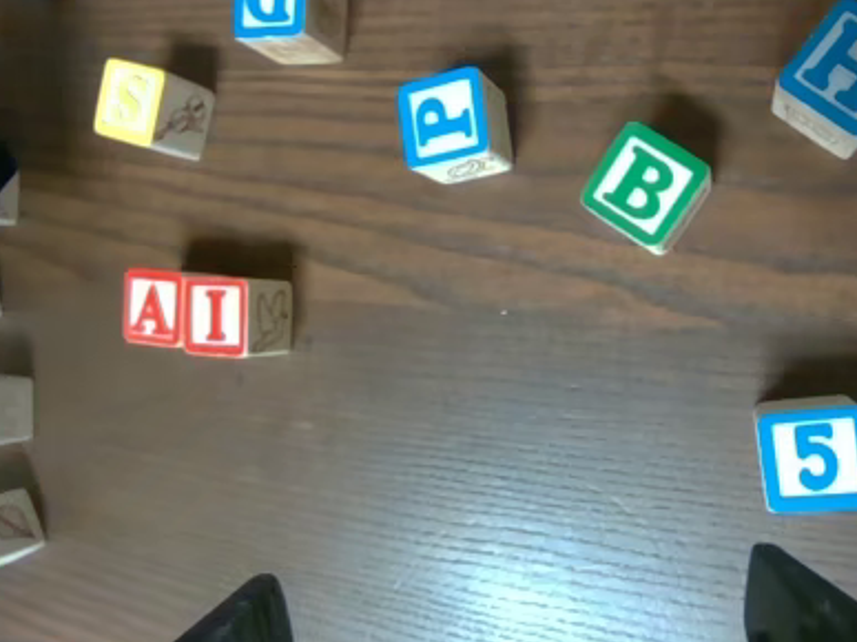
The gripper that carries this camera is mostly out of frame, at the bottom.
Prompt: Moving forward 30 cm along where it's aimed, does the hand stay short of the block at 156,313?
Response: no

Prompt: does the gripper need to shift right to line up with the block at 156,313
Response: no

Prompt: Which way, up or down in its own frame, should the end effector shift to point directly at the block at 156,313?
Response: down

